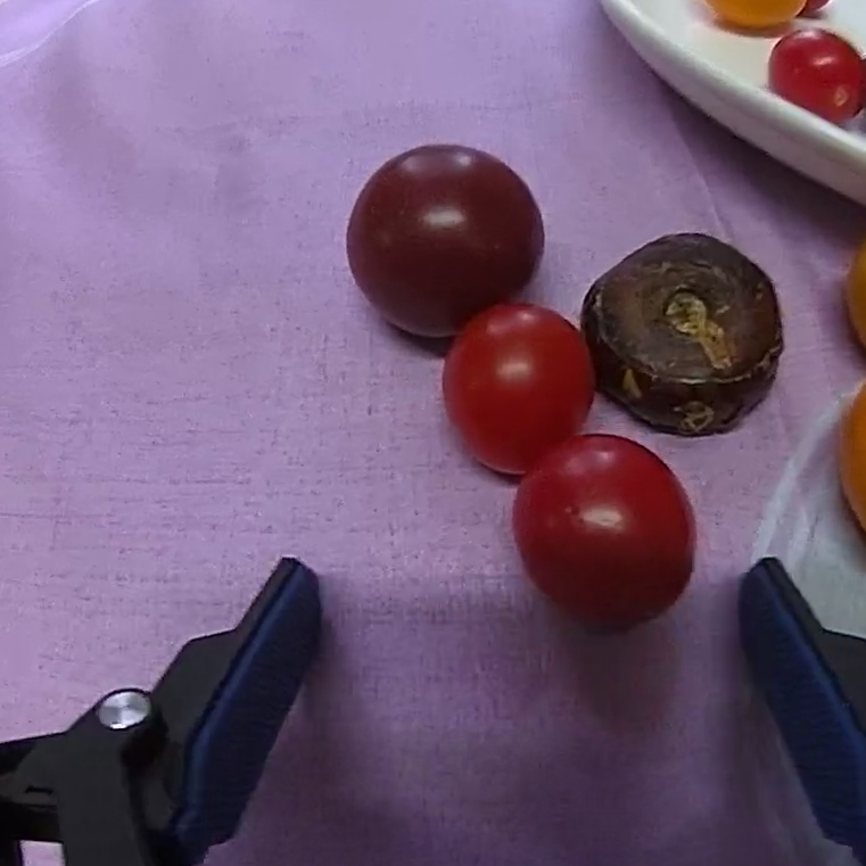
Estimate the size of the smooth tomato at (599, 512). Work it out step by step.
Real span ≈ 3.2 cm
Edge pixels: (574, 437), (636, 622)
Span in pixels = √((636 - 574)² + (622 - 437)²) = 195 px
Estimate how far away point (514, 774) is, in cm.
10.6
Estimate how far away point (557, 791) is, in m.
0.104
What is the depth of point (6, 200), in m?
0.188
